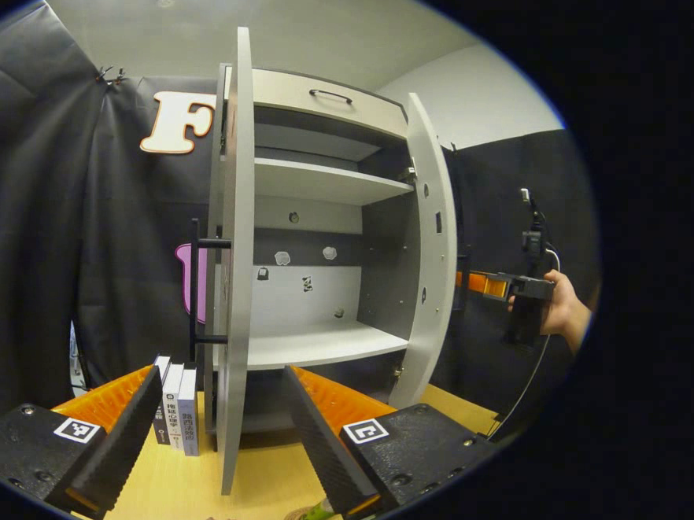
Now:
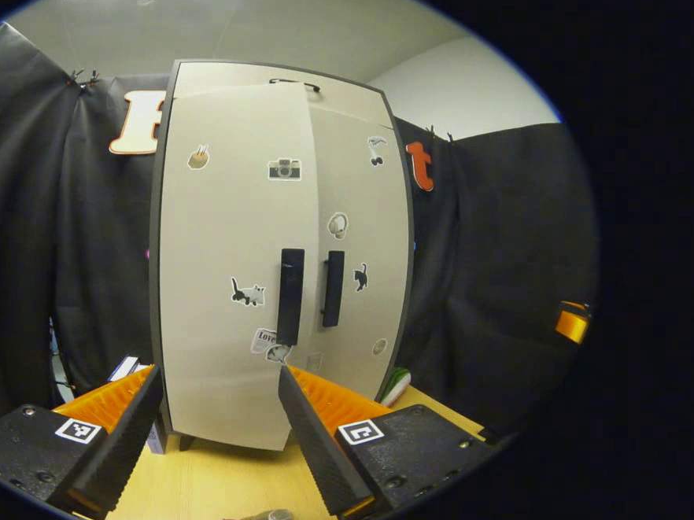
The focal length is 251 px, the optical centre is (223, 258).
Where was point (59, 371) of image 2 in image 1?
[76, 373]
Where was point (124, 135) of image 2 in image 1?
[155, 134]
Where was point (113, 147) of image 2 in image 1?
[144, 145]
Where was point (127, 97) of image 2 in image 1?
[157, 97]
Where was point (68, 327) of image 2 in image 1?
[91, 327]
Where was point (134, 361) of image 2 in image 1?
[166, 361]
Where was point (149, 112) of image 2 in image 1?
[179, 113]
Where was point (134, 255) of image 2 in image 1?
[161, 255]
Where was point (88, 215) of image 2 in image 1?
[116, 213]
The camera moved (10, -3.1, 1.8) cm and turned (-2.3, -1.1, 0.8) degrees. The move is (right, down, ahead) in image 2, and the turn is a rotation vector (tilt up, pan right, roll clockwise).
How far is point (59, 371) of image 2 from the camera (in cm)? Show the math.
In image 1: (76, 373)
Lens distortion: too large to triangulate
Estimated depth ≈ 65.9 cm
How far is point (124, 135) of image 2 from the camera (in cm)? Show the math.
In image 1: (155, 134)
Lens distortion: too large to triangulate
Estimated depth ≈ 66.4 cm
